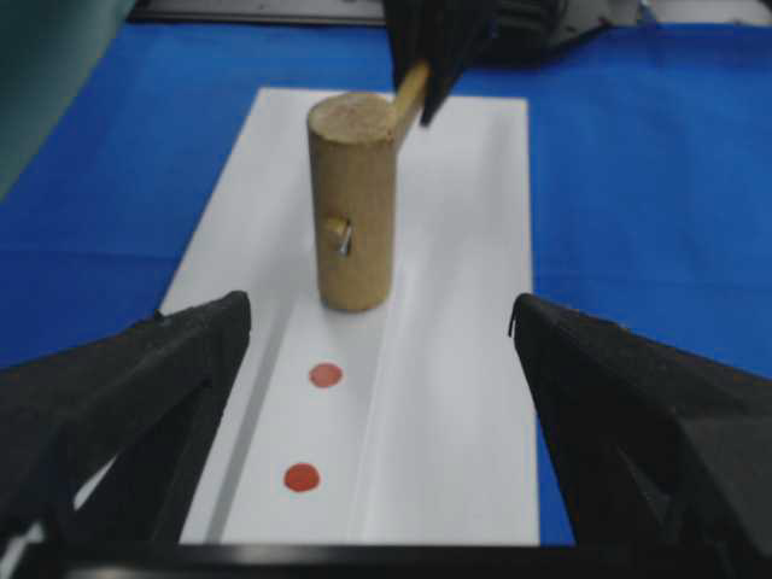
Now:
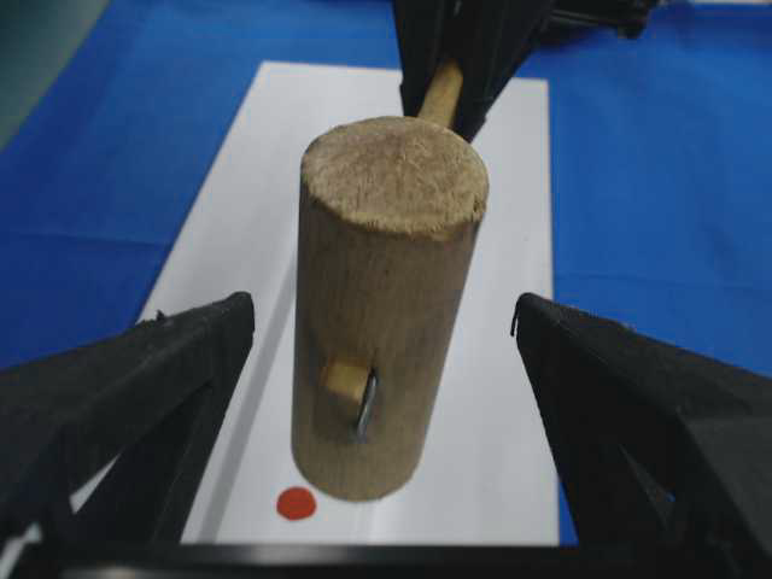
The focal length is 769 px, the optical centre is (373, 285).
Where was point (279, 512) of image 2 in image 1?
[287, 485]
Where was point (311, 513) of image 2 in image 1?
[318, 484]
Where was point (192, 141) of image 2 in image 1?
[197, 161]
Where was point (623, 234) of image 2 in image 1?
[598, 237]
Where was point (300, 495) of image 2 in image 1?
[306, 469]
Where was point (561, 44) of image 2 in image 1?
[540, 64]
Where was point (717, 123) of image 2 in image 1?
[685, 134]
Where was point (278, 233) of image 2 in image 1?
[279, 243]
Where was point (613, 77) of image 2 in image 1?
[589, 94]
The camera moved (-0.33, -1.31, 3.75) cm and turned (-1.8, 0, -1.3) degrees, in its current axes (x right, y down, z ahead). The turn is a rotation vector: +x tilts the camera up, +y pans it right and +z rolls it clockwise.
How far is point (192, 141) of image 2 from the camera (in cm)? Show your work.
In image 1: (197, 161)
Lens distortion: small
With the camera's turn undone = (197, 161) rotated by (1.8, 0, 1.3) degrees = (199, 132)
Parallax in y = 132 - 141 = -9 px, too small to triangulate
Estimated depth ≈ 54.3 cm
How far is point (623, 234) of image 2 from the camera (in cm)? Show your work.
In image 1: (598, 237)
Lens distortion: small
With the camera's turn undone = (598, 237) rotated by (1.8, 0, 1.3) degrees = (600, 218)
Parallax in x = 600 - 623 = -23 px
Pixels from centre = 600 - 373 = 227 px
Depth = (focal length · move right - pixels from centre · move ahead) / parallax = (769 · (-0.33) - 227 · 3.75) / (-23) = (-253.77 - 851.25) / (-23) = -1105.02 / (-23) = 48.0 cm
